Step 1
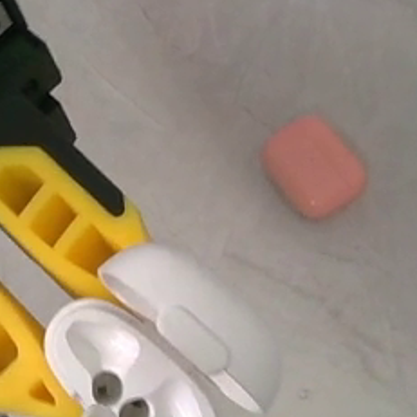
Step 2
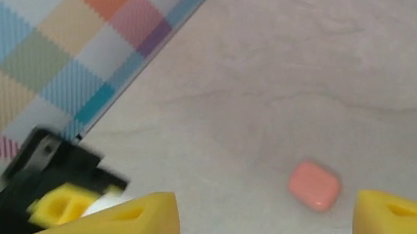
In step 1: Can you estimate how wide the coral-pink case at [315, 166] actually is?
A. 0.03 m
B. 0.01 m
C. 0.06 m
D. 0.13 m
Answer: C.
